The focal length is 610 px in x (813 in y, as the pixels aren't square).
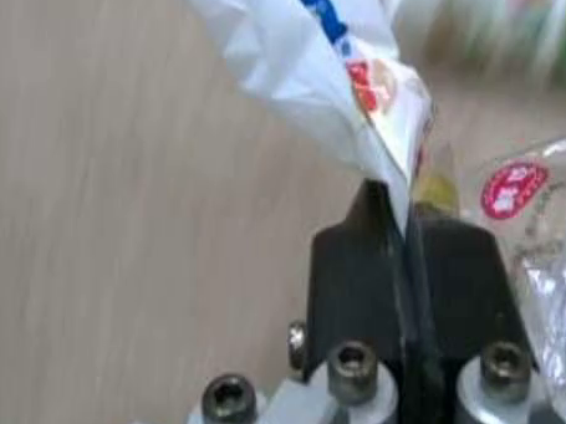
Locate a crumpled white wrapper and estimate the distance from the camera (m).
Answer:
[310,41], 0.131 m

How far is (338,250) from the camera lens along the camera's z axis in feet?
0.41

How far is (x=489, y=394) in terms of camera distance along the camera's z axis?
0.305ft

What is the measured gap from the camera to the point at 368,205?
134 millimetres

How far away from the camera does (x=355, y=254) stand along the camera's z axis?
12.3 centimetres

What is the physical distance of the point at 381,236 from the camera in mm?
127
